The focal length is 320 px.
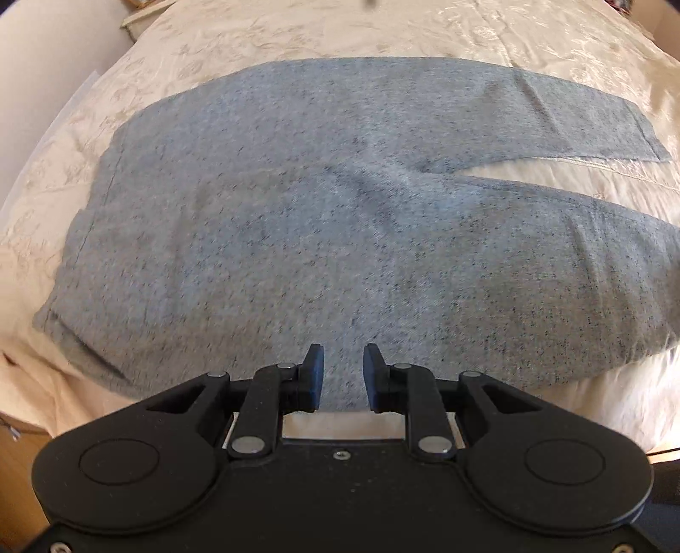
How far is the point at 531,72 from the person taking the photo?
332 mm

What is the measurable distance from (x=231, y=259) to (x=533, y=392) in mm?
257

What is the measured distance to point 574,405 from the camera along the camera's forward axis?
187 millimetres

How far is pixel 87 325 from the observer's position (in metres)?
0.23

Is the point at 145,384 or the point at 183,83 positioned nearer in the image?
the point at 145,384

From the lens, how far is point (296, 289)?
22.8 cm

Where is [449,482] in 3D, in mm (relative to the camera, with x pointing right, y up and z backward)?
(20, -39, -47)

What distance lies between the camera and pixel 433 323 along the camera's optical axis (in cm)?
21.3

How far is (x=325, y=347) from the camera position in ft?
0.70

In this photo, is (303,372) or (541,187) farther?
(541,187)

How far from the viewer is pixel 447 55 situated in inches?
13.96

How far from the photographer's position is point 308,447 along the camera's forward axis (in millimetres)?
59

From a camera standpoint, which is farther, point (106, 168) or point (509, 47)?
point (509, 47)

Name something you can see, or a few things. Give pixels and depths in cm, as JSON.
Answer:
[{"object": "cream embroidered bed", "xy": [382, 30], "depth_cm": 39.1}]

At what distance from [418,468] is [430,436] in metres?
0.01

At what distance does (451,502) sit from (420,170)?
0.27 metres

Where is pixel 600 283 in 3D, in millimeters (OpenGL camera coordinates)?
(231, -7, -212)

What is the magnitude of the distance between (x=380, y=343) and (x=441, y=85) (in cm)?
31.3
